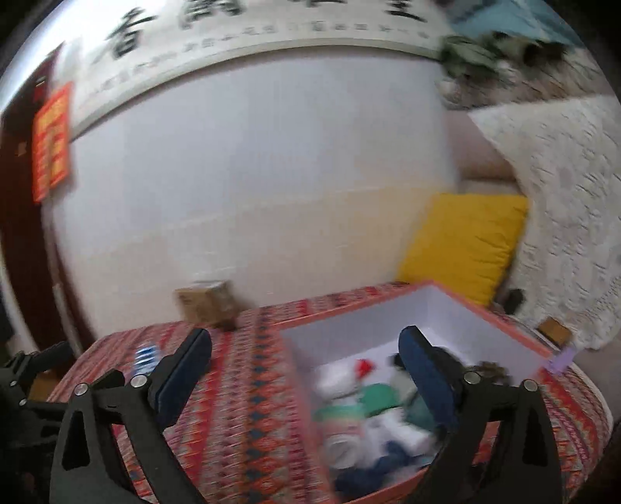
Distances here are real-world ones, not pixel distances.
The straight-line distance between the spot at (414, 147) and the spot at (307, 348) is 0.715 m.
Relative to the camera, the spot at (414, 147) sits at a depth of 0.689 m.
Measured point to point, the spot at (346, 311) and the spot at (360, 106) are 0.636 m apart.
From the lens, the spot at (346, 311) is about 0.429 m away.
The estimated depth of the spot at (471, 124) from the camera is 0.535 m.
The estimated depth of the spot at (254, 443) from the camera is 0.297 m.
